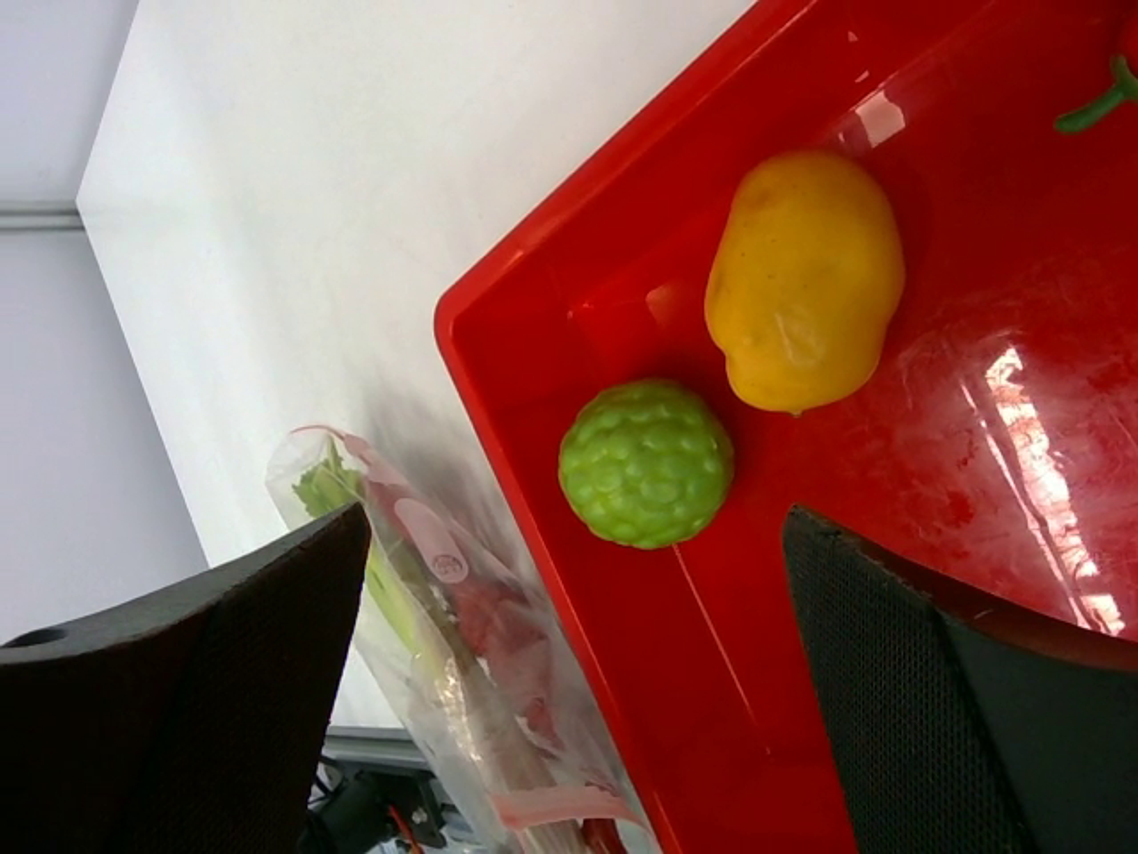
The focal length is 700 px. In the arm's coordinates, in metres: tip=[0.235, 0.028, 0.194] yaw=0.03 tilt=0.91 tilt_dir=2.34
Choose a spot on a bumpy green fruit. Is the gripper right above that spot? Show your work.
Bumpy green fruit: at (644, 459)
Where the gripper would land: (833, 399)
Error right in the picture ≈ -0.069 m
Error up in the picture ≈ -0.032 m
Picture right, in the arm's axes = (cos(yaw), sin(yaw)) = (cos(0.03), sin(0.03)) = (1.000, 0.030)
Picture up, in the arm's axes = (-sin(yaw), cos(yaw)) = (-0.030, 1.000)
Move = error right * picture right + error up * picture up = -0.069 * (1.000, 0.030) + (-0.032) * (-0.030, 1.000) = (-0.068, -0.034) m
New position = tip + move = (0.235, 0.028) + (-0.068, -0.034) = (0.167, -0.006) m
Length of the move = sqrt((-0.068)^2 + (-0.034)^2) = 0.076 m
Lined up (within 0.02 m)? 0.076 >= 0.02, so no
